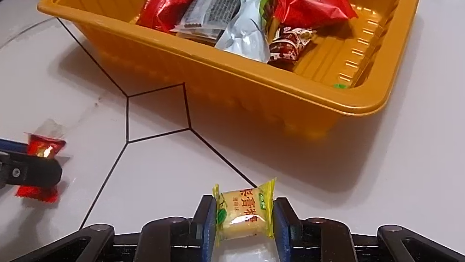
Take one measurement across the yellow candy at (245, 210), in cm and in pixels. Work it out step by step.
Real size ≈ 2.1 cm
Endpoints: (243, 189), (248, 236)
Size in pixels = √((248 - 243)² + (236 - 189)²) = 47 px
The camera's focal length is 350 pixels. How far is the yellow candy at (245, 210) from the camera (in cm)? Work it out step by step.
Distance from the camera = focal length · real size / size in pixels = 350 · 2.1 / 47 = 15.6 cm
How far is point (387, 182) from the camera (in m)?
0.19
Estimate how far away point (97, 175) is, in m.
0.21
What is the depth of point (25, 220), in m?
0.19
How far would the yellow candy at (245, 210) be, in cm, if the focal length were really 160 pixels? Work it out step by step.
Distance from the camera = focal length · real size / size in pixels = 160 · 2.1 / 47 = 7.1 cm
